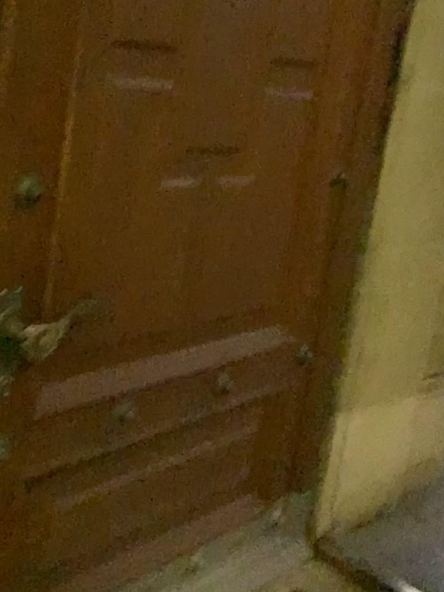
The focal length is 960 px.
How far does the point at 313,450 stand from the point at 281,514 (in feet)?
0.68

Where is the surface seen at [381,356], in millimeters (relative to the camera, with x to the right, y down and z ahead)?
(504, 188, 3085)

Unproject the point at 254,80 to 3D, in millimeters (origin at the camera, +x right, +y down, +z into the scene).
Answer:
(78, -508, 2231)

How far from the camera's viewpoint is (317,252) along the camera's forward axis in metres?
2.67

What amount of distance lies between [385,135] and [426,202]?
0.33 m

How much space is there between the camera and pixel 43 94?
68.0 inches

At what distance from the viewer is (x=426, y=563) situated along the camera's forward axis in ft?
10.1

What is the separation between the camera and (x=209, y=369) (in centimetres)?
243

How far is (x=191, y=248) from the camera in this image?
2.23 meters

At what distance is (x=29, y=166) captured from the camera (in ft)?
5.77

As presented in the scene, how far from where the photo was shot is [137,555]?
2.41m

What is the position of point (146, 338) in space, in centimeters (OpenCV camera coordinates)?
(-17, 9, 219)

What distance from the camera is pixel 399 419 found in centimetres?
330

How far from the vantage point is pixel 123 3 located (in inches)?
71.3

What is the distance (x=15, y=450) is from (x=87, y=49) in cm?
81
